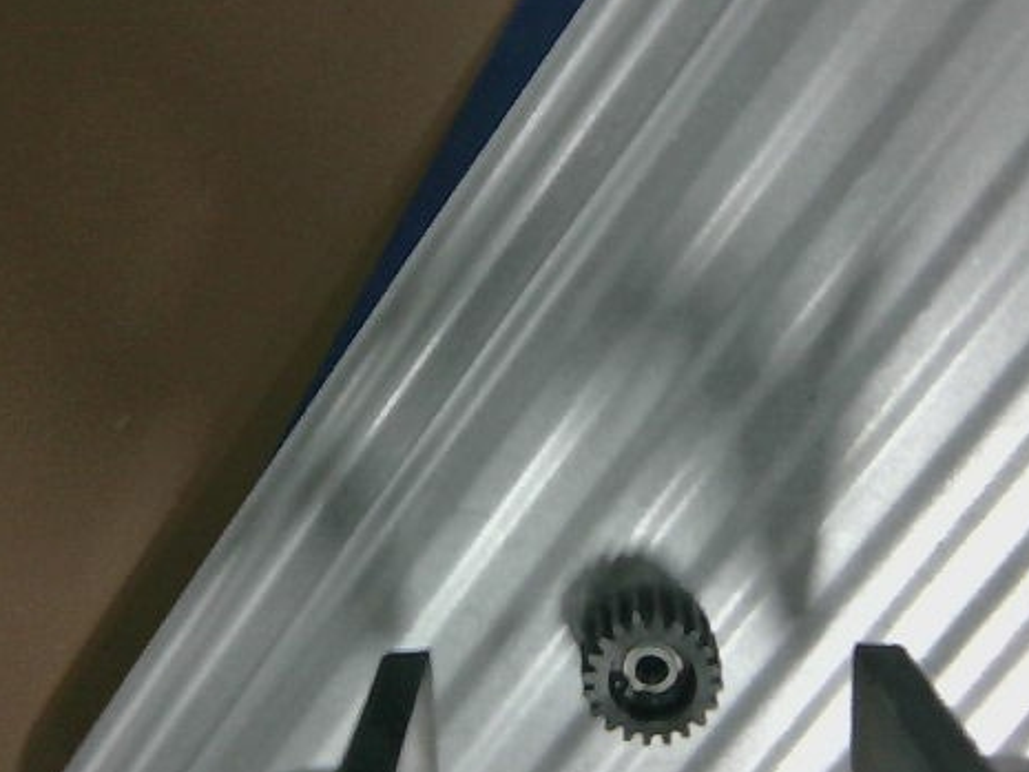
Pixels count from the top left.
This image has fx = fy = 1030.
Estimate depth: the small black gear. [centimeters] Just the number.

15.9

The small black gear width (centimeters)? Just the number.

2.0

